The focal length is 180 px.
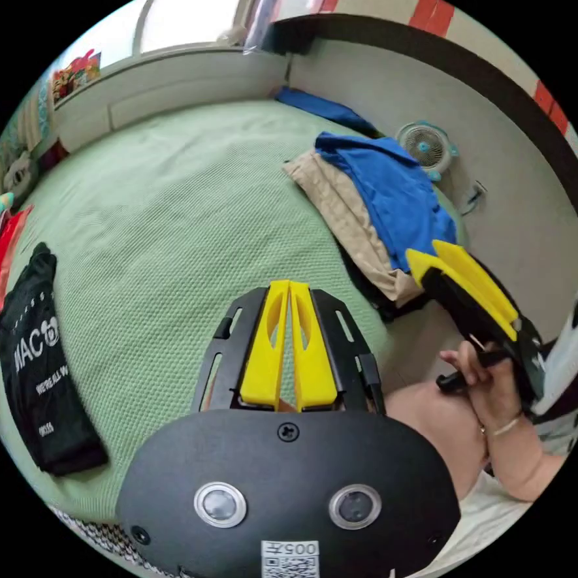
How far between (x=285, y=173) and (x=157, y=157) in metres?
0.423

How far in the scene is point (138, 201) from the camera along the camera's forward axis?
1.156 feet

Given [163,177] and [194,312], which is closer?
[194,312]

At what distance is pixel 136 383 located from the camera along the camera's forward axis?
0.220m

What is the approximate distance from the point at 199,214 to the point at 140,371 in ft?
1.122

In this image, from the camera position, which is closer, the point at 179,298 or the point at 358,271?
the point at 179,298

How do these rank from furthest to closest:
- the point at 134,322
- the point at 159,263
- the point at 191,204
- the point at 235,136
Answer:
the point at 235,136
the point at 191,204
the point at 159,263
the point at 134,322

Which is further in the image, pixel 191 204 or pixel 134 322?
pixel 191 204

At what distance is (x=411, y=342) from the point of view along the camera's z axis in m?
0.336

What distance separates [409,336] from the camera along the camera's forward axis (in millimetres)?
341

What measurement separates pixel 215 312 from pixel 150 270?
0.542 ft

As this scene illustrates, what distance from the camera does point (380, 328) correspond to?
0.331 m

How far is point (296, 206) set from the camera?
0.420m

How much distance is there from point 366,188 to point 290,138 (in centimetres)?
46.3

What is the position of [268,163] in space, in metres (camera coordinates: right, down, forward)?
(-0.061, -0.373, 0.476)

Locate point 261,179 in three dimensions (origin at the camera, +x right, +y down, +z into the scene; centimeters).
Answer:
(-7.5, -29.6, 44.5)

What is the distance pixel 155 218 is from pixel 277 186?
12.36 inches

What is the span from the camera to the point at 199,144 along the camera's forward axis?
460mm

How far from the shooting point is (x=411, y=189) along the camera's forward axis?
323 mm

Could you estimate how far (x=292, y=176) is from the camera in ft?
1.381

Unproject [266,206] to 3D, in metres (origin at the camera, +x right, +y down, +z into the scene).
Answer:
(-0.052, -0.193, 0.407)

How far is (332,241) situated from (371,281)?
129mm

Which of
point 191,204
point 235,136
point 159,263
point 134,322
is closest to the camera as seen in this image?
point 134,322
